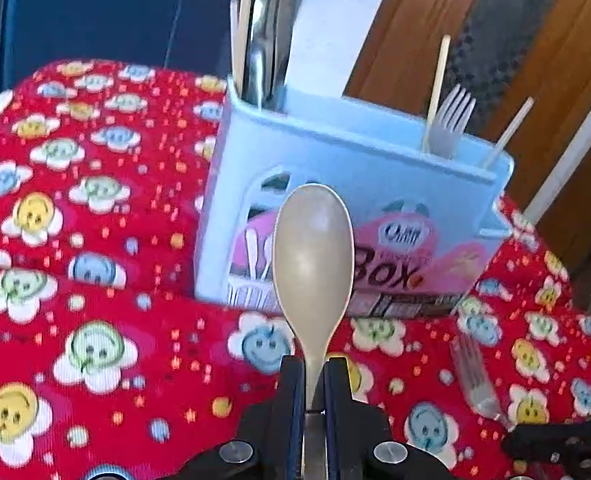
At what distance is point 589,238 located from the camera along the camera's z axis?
1.11 meters

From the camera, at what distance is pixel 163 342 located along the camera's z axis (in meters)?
0.20

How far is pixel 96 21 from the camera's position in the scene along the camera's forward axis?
0.65 metres

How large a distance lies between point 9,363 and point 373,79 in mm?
1559

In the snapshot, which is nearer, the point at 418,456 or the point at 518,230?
the point at 418,456

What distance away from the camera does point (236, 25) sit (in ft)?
0.62

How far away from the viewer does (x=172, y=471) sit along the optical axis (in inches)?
5.95

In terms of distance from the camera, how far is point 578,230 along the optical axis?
1.18 meters

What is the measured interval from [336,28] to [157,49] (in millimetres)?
853

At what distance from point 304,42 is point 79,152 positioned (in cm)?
146.0

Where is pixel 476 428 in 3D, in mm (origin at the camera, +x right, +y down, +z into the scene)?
(103, 108, 210)

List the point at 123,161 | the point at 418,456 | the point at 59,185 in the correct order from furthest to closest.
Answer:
the point at 123,161 > the point at 59,185 > the point at 418,456

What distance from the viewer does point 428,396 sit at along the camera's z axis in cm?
21.6

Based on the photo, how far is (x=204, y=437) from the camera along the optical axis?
6.58 inches

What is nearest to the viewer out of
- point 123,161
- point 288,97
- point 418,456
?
point 418,456

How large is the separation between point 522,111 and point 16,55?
2.256ft

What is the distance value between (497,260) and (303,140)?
26.1 centimetres

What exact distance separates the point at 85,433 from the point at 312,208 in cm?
13.1

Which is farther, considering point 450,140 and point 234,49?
point 450,140

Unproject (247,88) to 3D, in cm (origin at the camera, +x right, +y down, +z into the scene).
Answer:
(-2.5, -7.9, 20.9)

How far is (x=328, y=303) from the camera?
0.441ft

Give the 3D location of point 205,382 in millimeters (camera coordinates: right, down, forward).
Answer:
(-43, 66, 188)

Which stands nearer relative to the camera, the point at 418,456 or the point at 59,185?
the point at 418,456
